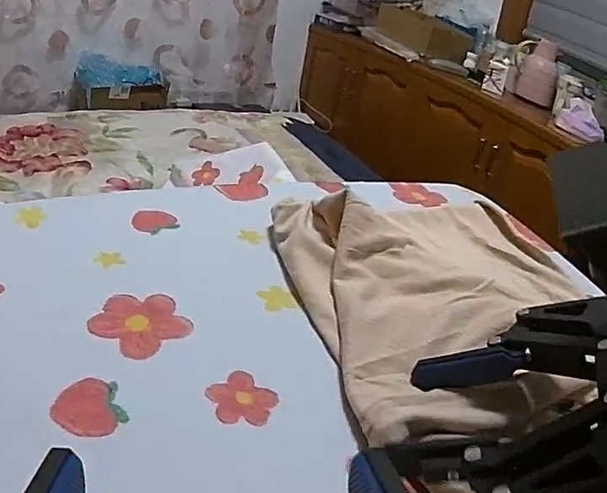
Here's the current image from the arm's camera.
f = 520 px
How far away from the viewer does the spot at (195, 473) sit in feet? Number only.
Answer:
0.6
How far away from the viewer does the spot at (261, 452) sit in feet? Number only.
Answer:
0.7
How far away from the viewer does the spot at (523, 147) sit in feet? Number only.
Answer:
4.7
